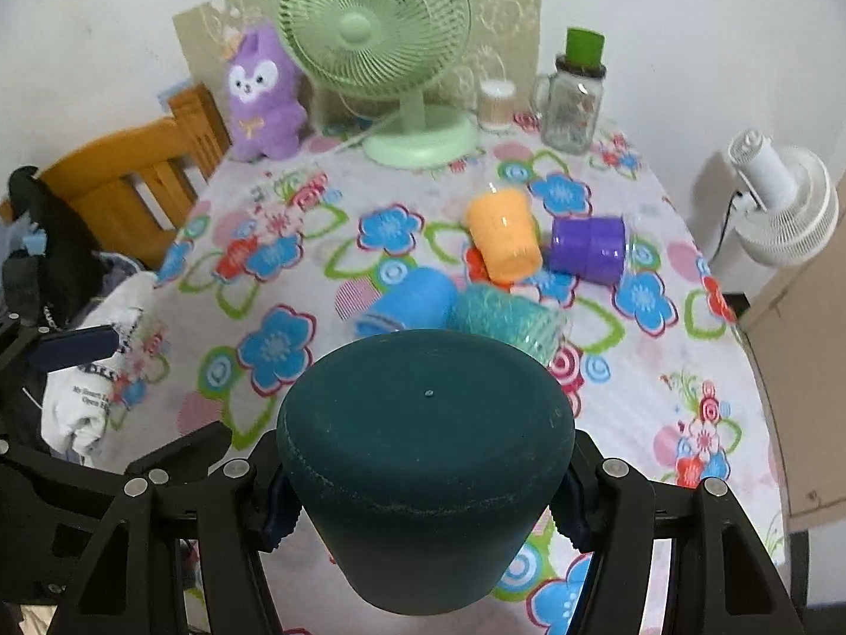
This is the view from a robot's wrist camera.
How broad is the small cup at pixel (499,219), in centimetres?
6.0 cm

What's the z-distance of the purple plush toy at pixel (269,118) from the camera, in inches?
18.4 in

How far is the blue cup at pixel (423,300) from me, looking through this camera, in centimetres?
28.3 cm

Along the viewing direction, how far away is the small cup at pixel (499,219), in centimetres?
33.1 cm

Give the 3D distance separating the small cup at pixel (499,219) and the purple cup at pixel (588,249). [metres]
0.088 m

